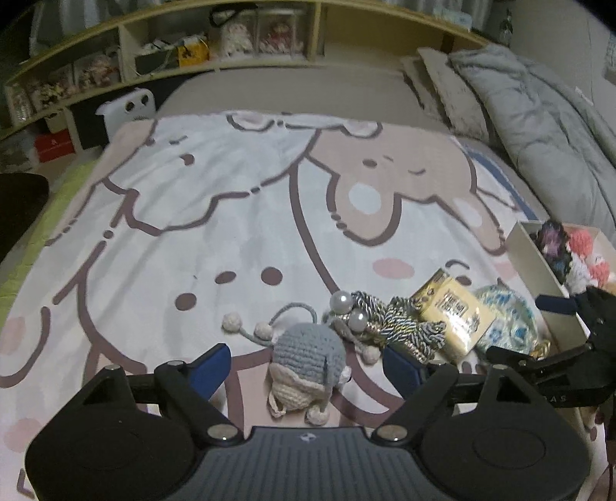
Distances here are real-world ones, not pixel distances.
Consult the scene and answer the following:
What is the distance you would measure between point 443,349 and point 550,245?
0.732 ft

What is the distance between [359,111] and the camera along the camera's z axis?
23.31 inches

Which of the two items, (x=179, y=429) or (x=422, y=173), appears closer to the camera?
(x=179, y=429)

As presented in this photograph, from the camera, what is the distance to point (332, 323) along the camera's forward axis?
228 mm

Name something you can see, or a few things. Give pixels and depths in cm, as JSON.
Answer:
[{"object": "grey crocheted toy", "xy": [308, 358], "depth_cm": 17.3}, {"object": "cartoon-printed blanket", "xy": [239, 185], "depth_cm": 34.4}]

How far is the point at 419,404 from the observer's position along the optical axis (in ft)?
0.237

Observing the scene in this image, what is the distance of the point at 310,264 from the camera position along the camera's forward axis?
0.909 feet

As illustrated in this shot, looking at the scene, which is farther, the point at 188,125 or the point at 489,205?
the point at 188,125

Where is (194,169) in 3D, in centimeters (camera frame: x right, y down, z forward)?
(-15.8, -15.6, 35.6)

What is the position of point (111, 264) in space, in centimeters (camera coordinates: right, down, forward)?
(-19.8, -1.8, 24.0)

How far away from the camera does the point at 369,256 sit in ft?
0.959

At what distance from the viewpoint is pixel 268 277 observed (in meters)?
0.262

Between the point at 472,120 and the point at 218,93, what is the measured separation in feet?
2.250

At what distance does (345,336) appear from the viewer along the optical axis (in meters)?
0.226

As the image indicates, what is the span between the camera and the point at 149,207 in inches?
11.74

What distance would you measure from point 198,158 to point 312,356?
0.345 meters

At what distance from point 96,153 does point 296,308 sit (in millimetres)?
1156

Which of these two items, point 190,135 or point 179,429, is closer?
point 179,429
